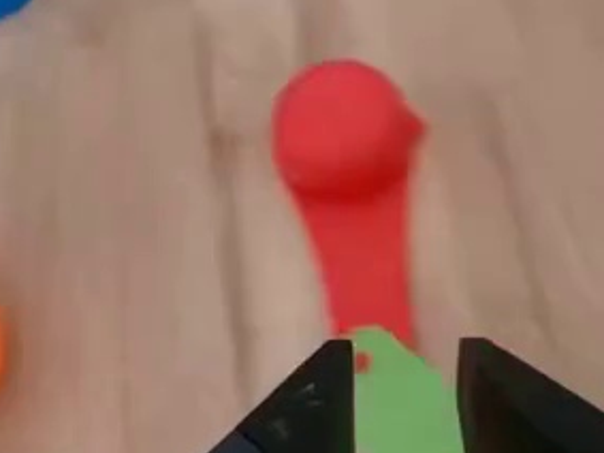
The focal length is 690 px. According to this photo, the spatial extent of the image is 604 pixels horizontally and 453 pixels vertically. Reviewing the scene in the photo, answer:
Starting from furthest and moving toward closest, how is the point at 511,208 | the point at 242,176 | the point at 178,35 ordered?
the point at 178,35 → the point at 242,176 → the point at 511,208

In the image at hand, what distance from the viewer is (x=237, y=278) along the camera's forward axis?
28.2 centimetres

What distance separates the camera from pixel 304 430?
0.071 metres

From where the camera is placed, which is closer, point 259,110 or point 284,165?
point 284,165

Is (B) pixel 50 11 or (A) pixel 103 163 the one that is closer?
(A) pixel 103 163

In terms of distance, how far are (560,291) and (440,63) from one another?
11.5 cm

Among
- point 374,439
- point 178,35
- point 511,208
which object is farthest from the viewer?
point 178,35

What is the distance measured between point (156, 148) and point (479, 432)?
251 mm

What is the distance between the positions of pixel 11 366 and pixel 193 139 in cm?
12.2

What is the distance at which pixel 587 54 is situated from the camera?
292mm

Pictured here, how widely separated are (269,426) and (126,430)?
0.211 m

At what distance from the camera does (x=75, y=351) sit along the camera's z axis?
0.283 metres

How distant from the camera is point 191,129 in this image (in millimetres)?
317

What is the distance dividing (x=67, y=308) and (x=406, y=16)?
0.650 feet

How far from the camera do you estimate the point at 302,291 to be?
0.274 meters

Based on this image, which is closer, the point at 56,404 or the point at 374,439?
the point at 374,439

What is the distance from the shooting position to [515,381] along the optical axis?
0.083 meters

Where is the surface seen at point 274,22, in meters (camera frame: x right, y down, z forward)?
(-0.013, -0.096, 0.333)

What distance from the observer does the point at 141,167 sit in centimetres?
31.4

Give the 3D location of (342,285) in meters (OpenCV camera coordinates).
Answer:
(0.016, 0.023, 0.266)

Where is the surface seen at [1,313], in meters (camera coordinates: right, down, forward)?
(-0.127, 0.037, 0.297)

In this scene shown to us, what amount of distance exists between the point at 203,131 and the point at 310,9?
0.079 metres

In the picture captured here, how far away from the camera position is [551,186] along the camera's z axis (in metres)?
0.271
